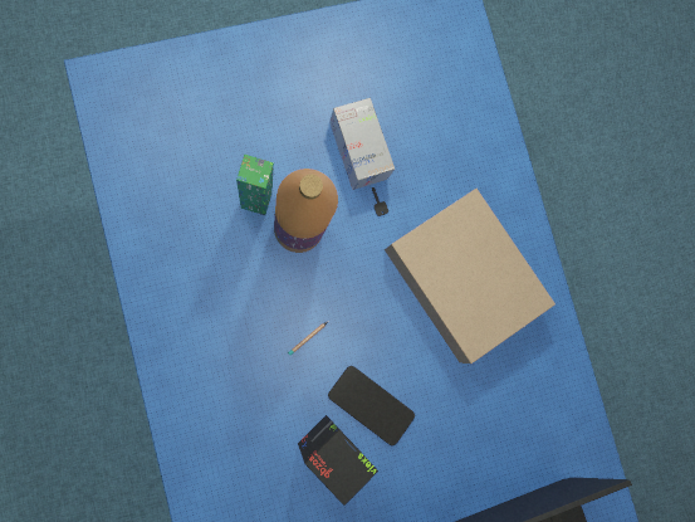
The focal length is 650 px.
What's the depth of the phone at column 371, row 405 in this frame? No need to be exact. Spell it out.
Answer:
one hundred twelve centimetres
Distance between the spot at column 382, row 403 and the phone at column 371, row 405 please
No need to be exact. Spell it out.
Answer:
two centimetres
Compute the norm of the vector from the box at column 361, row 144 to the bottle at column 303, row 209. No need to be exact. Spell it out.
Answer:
twenty-eight centimetres
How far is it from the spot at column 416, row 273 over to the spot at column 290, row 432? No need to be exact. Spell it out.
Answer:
thirty-four centimetres
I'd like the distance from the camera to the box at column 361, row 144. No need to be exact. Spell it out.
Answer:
one hundred eleven centimetres
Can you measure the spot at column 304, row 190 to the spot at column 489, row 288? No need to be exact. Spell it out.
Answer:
forty-two centimetres
